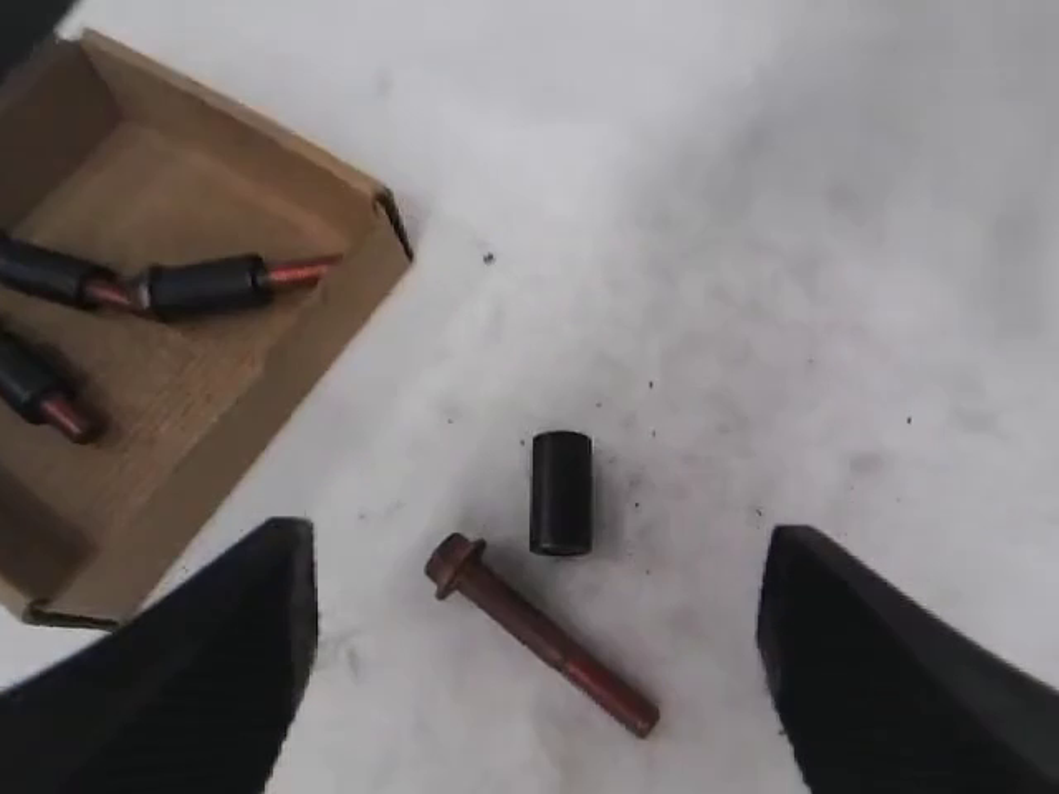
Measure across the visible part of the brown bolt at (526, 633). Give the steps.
True span ≈ 6.8 cm
Opposite edges: (437, 548), (629, 730)
Apparent span = √((629 - 437)² + (730 - 548)²) = 265 px
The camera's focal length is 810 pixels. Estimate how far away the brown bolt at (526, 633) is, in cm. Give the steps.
Depth = focal length × true span / apparent span = 810 × 6.8 / 265 = 20.8 cm
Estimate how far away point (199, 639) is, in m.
0.082
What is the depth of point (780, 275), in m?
0.260
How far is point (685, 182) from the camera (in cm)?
27.9
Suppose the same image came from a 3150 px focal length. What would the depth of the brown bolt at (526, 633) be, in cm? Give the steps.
Depth = focal length × true span / apparent span = 3150 × 6.8 / 265 = 80.8 cm
